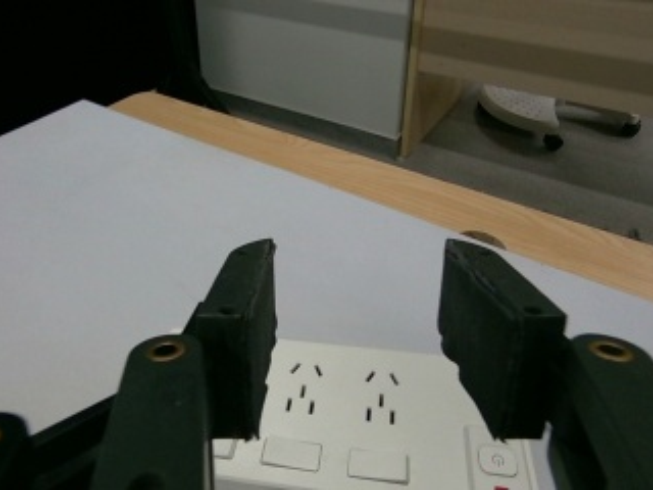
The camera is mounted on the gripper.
What's the range from the camera to point (x=445, y=154), in mm? Number only.
1622
How far from the camera would you say point (x=376, y=299) is, in mm? Number only.
331
Give me the depth of point (x=556, y=284). Use mm. Number only.
337
How far are point (x=625, y=192) and point (x=445, y=154) from each other, in mm? Number only.
582
At what distance from the camera does point (x=625, y=192) appear, in mm? Number only.
1425
